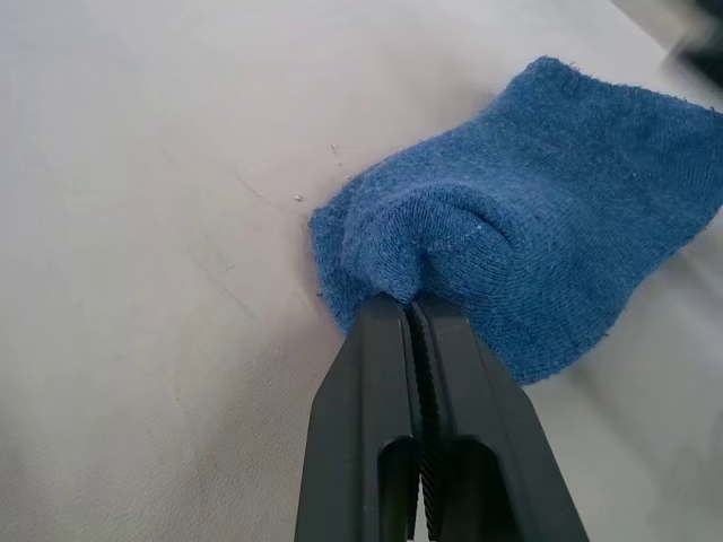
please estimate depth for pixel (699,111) Maybe 14.4 centimetres.
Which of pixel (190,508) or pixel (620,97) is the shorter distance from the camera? Pixel (190,508) is closer.
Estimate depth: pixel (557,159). I'd say 15.0 centimetres.
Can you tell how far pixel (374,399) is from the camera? Estimated at 6.4 centimetres.
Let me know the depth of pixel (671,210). Pixel (671,210) sits about 14.3 centimetres away.
